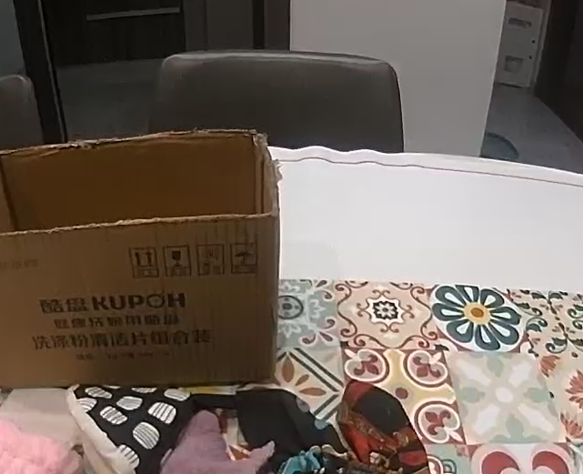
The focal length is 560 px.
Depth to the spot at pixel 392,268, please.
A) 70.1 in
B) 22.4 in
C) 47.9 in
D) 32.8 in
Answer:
B) 22.4 in
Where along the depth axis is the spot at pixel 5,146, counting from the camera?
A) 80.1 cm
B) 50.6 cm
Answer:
A) 80.1 cm
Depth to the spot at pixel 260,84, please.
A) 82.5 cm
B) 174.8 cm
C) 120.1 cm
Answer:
A) 82.5 cm
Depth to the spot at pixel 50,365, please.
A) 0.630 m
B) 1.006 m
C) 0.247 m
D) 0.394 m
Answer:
D) 0.394 m
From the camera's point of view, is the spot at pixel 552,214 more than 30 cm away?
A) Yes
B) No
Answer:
A) Yes
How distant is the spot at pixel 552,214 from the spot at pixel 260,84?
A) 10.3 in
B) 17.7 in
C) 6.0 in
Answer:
B) 17.7 in
